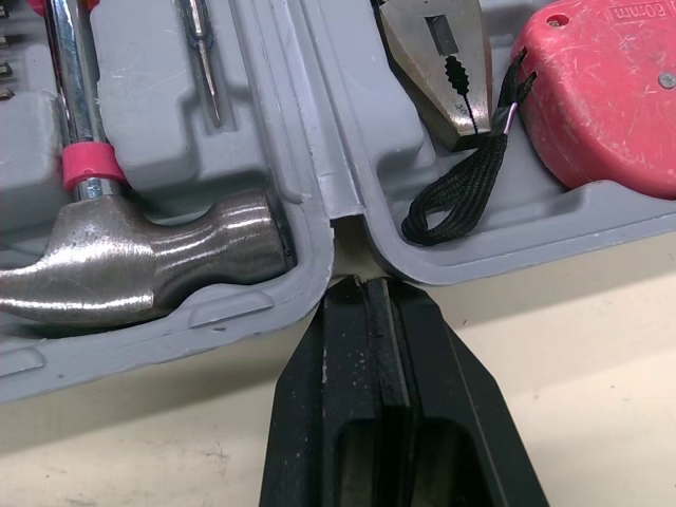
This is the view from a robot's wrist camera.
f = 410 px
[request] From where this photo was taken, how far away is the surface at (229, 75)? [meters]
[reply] roughly 0.095 meters
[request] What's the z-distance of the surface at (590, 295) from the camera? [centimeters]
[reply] roughly 10.2 centimeters
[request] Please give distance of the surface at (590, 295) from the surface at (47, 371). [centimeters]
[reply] roughly 12.0 centimeters
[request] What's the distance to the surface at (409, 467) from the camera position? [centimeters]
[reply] roughly 6.2 centimeters
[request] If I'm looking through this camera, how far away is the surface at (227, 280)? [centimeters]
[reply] roughly 8.3 centimeters
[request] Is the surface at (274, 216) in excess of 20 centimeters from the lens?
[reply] nope
